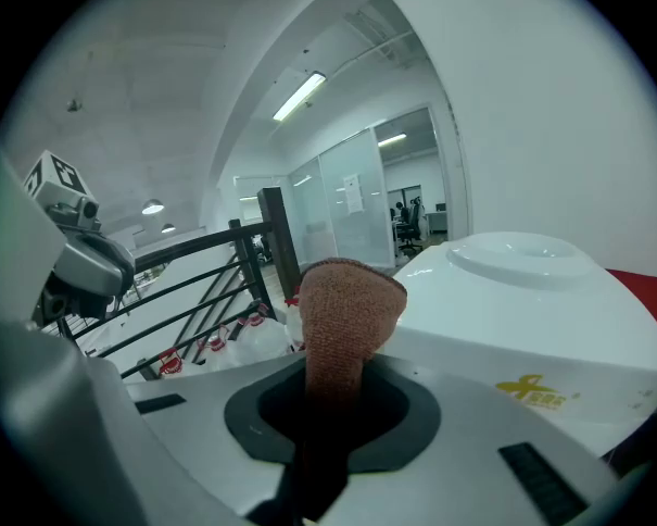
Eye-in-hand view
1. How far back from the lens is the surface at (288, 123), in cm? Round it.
It's roughly 264 cm from the lens.
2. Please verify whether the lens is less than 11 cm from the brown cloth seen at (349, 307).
Yes
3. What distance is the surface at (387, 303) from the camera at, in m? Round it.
Roughly 0.08 m.
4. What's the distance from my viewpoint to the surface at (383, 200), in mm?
Somewhere near 2411 mm.
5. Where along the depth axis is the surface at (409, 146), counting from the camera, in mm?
The camera is 3787 mm from the surface at (409, 146).
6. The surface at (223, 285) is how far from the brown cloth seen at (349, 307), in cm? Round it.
I'd say 254 cm.
